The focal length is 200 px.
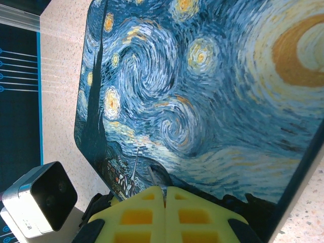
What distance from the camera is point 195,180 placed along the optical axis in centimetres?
8.5

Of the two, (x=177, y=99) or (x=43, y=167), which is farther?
(x=43, y=167)

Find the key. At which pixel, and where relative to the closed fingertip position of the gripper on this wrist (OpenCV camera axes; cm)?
(152, 177), offset (-0.7, -0.6, 1.3)

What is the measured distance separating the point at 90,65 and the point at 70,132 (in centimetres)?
30.0

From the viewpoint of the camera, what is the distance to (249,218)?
0.224 ft

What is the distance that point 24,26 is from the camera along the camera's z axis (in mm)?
598

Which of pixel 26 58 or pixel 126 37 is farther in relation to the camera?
pixel 26 58

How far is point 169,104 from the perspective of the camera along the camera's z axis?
9.4 cm

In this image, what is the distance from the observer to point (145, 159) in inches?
4.33

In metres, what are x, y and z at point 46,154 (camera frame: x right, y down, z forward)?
(-0.332, 0.089, 0.563)

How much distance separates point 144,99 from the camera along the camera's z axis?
0.108 metres

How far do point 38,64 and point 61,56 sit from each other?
0.272m

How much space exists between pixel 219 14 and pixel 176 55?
24 mm

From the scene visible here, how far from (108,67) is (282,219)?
125 mm

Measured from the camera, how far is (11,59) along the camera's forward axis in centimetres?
59.4

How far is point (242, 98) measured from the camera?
2.71 inches

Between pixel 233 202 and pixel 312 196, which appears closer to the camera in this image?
pixel 233 202

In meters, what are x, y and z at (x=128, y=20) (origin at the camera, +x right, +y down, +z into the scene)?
(-0.020, -0.060, 0.115)
